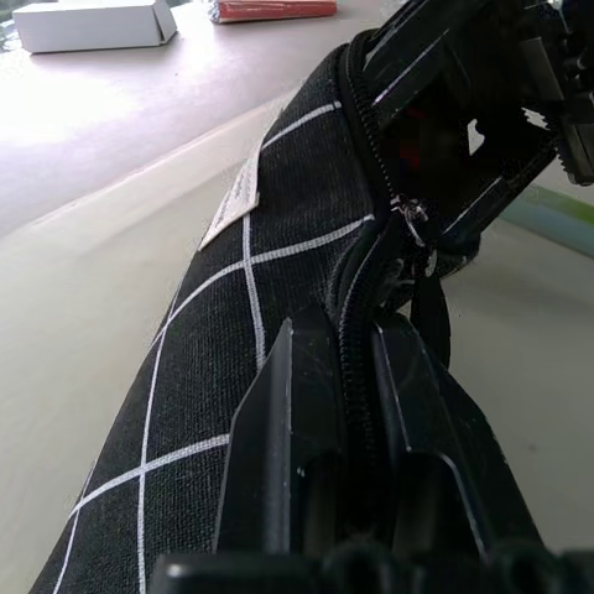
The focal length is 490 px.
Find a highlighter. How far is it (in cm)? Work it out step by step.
Position in the image: (584, 225)
Endpoints: (570, 249), (588, 203)
Apparent size = sqrt((588 - 570)^2 + (249 - 203)^2) = 49 px
Actual size ≈ 2.4 cm
Depth = focal length * actual size / apparent size = 490 * 2.4 / 49 = 24.0 cm
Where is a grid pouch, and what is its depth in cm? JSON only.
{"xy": [264, 311], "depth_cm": 11.1}
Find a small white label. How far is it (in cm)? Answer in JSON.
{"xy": [233, 204], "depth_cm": 14.2}
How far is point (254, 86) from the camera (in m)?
0.440
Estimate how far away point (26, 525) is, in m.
0.153
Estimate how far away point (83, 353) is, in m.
0.207
